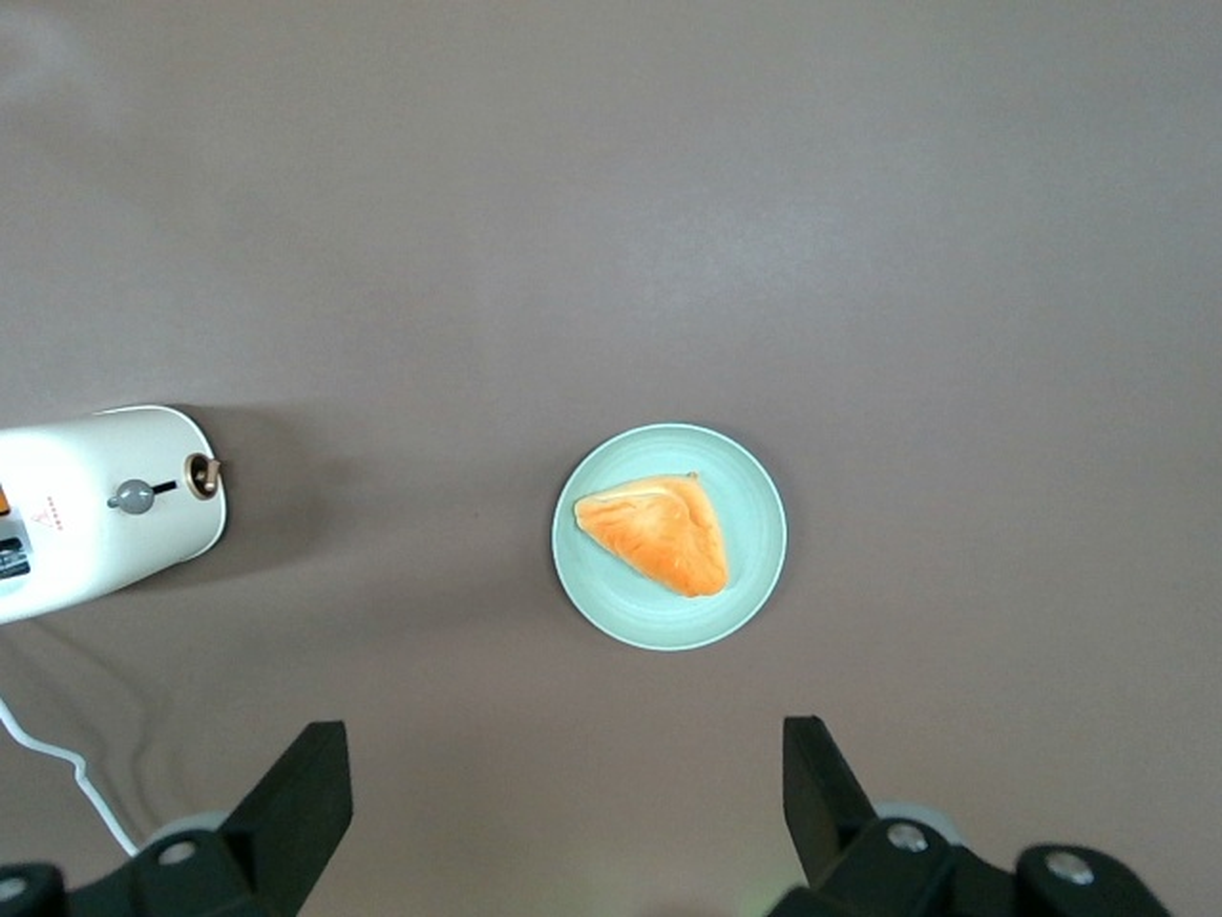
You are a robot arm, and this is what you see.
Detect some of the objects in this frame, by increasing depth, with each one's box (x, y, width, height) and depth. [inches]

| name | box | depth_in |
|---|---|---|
| bread slice | [575, 472, 154, 126] | 24.3 |
| light green plate | [552, 424, 235, 227] | 25.6 |

